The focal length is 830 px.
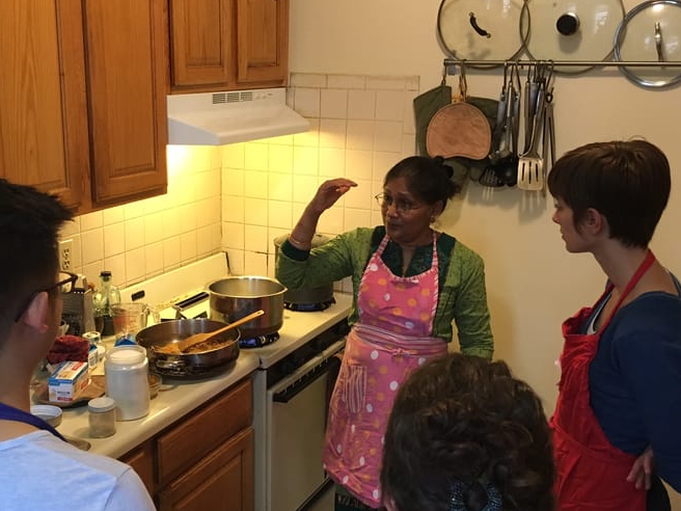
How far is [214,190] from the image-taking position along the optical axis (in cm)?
340

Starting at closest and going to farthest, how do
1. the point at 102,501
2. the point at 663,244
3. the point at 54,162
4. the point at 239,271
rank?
1. the point at 102,501
2. the point at 54,162
3. the point at 663,244
4. the point at 239,271

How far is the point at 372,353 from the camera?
2513 mm

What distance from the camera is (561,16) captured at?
9.16 ft

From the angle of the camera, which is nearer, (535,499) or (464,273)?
(535,499)

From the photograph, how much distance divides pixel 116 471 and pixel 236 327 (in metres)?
1.55

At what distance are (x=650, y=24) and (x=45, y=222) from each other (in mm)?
2264

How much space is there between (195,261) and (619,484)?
1.94 metres

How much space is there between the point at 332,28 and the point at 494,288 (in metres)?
1.15

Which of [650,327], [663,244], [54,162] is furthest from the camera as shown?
[663,244]

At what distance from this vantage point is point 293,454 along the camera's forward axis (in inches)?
113

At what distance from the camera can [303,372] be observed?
284 centimetres

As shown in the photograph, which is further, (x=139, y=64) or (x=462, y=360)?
(x=139, y=64)

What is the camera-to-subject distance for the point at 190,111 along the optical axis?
8.70 ft

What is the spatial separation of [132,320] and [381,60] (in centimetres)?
132

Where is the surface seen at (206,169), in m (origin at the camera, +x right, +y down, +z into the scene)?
(-0.54, -0.35, 3.32)

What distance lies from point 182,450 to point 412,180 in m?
1.00

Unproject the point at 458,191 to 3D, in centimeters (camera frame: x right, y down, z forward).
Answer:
(43, -23, 303)

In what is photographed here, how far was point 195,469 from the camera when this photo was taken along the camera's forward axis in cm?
235

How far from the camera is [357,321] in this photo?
2.62m

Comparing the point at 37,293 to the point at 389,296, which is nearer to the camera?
the point at 37,293

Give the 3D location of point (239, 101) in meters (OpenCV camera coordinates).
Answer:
(-0.36, -0.55, 2.93)

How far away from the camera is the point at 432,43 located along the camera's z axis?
119 inches
